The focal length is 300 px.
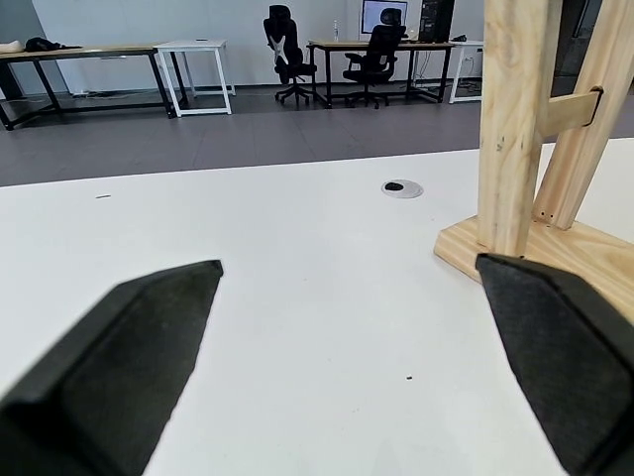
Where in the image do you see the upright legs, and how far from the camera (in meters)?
(510,129), 0.211 meters

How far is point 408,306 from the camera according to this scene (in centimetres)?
26.3

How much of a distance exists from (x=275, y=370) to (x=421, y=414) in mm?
101

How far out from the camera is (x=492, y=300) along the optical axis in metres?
0.090

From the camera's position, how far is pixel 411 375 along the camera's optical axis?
0.211 m

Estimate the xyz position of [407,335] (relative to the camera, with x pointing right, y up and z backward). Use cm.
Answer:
(6.3, -6.5, -23.8)

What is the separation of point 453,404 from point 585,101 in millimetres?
257

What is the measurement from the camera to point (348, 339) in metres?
0.234

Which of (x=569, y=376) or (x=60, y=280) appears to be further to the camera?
(x=60, y=280)

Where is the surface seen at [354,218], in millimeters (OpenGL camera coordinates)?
(32, 44, -376)

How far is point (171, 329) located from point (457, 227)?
29.5cm

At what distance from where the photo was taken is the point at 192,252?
1.070 ft

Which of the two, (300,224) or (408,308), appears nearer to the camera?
(408,308)

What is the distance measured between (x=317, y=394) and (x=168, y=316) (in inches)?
6.04

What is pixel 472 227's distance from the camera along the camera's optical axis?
1.007 feet

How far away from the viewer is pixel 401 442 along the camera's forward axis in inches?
7.00

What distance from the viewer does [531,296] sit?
0.072 metres

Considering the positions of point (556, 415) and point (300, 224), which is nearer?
point (556, 415)
